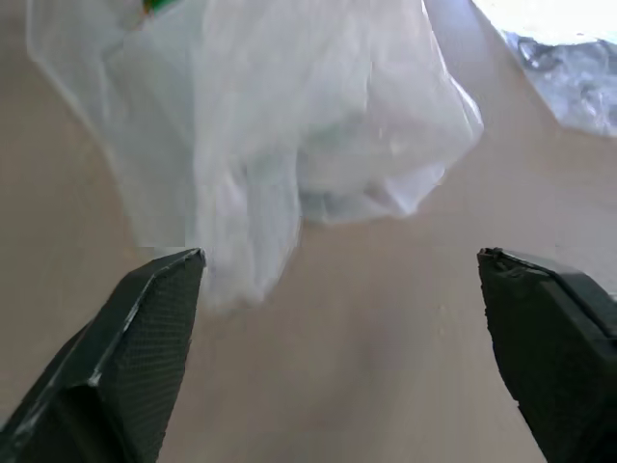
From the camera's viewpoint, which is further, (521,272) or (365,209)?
(365,209)

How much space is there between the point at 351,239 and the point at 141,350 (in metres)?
0.148

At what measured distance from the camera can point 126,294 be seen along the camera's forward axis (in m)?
0.070

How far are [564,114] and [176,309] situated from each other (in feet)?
1.252

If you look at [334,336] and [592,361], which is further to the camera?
[334,336]

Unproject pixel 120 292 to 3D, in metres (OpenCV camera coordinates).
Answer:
(-0.034, 0.011, 0.070)

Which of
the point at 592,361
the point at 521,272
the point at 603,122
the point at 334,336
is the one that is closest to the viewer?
the point at 592,361

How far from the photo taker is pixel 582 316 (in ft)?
0.213

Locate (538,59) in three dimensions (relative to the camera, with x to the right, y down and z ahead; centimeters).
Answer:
(24.3, -17.9, 38.8)

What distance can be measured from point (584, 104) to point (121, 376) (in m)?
0.426

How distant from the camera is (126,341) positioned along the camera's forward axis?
0.062 meters

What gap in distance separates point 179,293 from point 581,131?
37.1 cm

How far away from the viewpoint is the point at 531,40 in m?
0.413

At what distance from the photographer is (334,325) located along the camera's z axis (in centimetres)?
16.6

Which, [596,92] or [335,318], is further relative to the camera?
[596,92]

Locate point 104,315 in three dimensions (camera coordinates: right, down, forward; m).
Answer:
(-0.034, 0.015, 0.065)

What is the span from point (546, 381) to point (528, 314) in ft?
0.042

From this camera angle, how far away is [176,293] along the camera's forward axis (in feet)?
0.279

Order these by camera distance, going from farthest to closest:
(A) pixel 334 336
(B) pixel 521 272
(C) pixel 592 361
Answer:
(A) pixel 334 336, (B) pixel 521 272, (C) pixel 592 361

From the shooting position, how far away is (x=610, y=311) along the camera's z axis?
6.4 cm

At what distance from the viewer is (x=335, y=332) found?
6.47 inches

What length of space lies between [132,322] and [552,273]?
79mm

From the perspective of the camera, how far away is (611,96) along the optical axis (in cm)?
34.7
